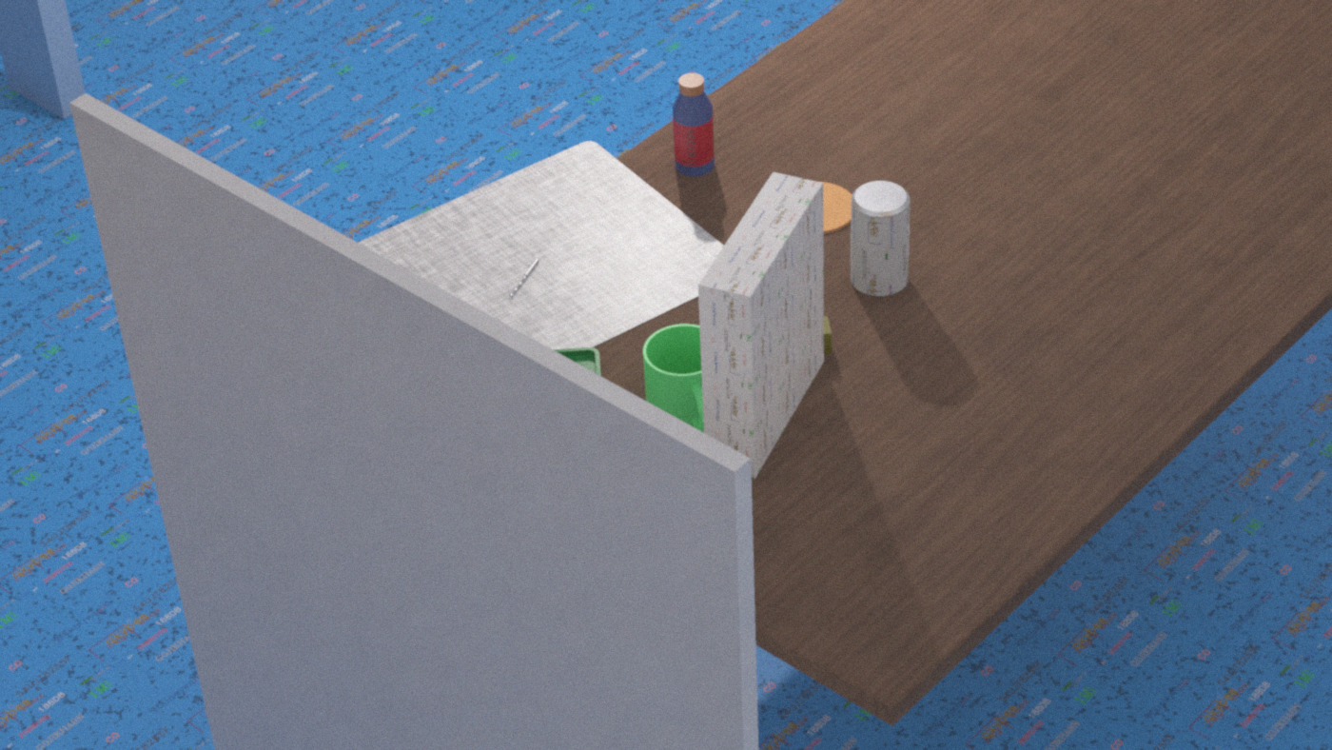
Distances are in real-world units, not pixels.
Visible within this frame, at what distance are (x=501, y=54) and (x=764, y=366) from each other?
1.94 m

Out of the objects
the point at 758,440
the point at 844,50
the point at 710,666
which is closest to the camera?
the point at 710,666

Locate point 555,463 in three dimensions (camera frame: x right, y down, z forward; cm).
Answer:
(-9.6, 7.7, 230.7)

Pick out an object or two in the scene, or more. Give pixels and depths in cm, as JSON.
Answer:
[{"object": "bottle", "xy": [693, 128], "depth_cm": 319.5}]

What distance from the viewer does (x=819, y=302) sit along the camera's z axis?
2.90 metres

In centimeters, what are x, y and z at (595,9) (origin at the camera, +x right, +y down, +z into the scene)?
(-12.4, -64.0, 468.4)

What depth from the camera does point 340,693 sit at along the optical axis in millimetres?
2848

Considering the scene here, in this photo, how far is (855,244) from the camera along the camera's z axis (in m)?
3.02

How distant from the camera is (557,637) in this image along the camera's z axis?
8.085ft

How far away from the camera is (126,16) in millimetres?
4730

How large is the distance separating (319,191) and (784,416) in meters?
1.63

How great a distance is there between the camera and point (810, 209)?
2786 millimetres

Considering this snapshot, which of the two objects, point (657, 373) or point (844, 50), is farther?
point (844, 50)

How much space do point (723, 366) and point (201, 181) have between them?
586 millimetres

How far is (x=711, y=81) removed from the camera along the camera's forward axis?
14.770 ft

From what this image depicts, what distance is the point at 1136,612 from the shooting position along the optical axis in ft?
11.56

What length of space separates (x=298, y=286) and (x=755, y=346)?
51.1cm

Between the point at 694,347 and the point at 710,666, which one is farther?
the point at 694,347
